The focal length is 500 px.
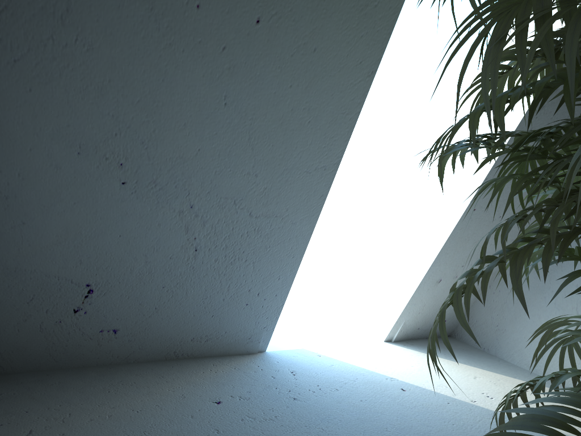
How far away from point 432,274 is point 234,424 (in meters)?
1.18

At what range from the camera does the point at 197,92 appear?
1.43 meters

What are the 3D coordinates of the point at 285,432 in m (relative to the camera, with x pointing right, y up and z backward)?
(-0.02, -0.70, -1.64)

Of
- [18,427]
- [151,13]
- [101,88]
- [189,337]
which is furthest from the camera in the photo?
[189,337]

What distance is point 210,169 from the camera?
5.31 feet

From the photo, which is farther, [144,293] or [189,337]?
[189,337]

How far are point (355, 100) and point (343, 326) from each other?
155 cm

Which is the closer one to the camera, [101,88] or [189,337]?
[101,88]

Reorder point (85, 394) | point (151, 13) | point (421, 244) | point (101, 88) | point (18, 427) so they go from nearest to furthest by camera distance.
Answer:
point (151, 13), point (101, 88), point (18, 427), point (85, 394), point (421, 244)

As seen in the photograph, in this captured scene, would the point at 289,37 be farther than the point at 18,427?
No

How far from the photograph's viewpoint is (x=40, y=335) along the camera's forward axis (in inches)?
75.1

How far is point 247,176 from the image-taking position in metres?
1.68

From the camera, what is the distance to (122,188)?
5.16ft

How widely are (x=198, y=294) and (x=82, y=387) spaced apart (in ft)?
1.79

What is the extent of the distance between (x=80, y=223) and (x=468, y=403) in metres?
1.56

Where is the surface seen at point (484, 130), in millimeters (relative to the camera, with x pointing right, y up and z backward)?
(781, 354, -2029)

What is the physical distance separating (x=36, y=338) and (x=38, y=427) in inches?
16.6

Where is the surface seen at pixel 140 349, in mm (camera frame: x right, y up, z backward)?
(-636, -561, -2141)

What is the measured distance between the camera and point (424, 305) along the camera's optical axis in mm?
2542

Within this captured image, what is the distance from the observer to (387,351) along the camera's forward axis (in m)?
2.52

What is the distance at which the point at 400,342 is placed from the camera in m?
2.68

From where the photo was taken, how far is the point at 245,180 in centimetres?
169

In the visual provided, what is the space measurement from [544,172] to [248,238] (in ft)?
4.35
